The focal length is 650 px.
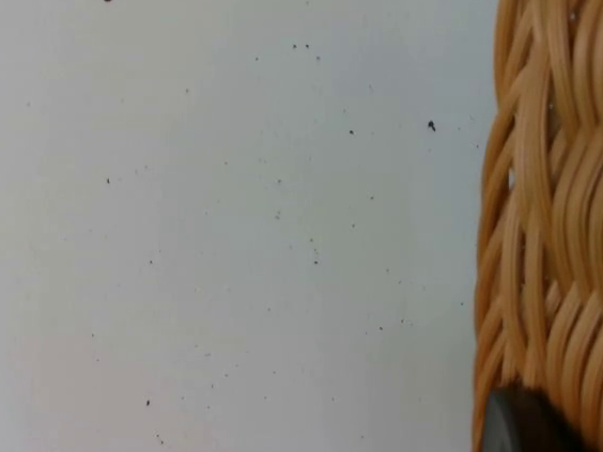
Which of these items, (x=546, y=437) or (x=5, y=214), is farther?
(x=5, y=214)

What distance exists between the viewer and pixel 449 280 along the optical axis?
24.6 centimetres

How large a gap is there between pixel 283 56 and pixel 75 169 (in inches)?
2.90

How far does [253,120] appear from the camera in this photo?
21.2 cm

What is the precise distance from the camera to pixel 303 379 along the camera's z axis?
0.751 feet

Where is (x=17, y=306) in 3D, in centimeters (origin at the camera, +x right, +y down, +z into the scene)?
(-8.1, 2.3, 19.1)

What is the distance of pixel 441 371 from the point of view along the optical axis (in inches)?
9.83

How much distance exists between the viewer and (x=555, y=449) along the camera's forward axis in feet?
0.286

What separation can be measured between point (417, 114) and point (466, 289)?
0.070 meters

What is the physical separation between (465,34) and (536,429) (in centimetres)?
17.4

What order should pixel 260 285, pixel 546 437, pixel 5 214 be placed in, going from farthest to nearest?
pixel 260 285
pixel 5 214
pixel 546 437

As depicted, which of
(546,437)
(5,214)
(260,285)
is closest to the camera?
(546,437)

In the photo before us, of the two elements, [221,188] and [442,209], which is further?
[442,209]

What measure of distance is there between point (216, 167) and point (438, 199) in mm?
84

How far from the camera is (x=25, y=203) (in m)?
0.189

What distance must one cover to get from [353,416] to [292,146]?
0.329 feet

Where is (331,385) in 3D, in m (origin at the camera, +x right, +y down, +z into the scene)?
(0.011, 0.057, 0.234)

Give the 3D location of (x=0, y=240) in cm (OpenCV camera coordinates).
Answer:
(-8.4, 0.4, 18.8)

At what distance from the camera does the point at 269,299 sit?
22.1 centimetres

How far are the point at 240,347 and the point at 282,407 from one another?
28 millimetres

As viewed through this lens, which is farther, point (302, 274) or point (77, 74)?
point (302, 274)

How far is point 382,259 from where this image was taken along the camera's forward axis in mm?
235

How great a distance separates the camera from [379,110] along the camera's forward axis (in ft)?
0.746
